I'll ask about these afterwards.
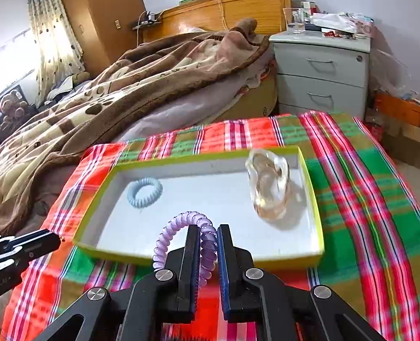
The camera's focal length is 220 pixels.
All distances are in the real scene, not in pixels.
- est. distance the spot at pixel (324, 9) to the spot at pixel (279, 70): 579 mm.
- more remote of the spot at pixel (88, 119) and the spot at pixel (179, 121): The spot at pixel (88, 119).
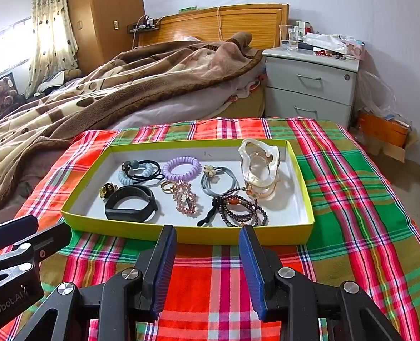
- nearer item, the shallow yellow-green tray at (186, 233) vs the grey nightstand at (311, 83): The shallow yellow-green tray.
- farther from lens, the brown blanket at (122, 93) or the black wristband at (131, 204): The brown blanket.
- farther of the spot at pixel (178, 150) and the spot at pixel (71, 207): The spot at pixel (178, 150).
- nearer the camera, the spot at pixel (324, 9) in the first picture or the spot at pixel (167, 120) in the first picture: The spot at pixel (167, 120) in the first picture.
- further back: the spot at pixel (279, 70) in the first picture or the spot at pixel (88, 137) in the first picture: The spot at pixel (279, 70) in the first picture.
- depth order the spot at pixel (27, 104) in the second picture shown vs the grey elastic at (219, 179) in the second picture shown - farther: The spot at pixel (27, 104) in the second picture shown.
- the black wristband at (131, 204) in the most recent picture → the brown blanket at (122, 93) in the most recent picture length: 469 mm.
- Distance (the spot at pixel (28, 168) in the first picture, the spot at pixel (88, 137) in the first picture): 303 mm.
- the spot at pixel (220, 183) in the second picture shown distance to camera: 279 mm.
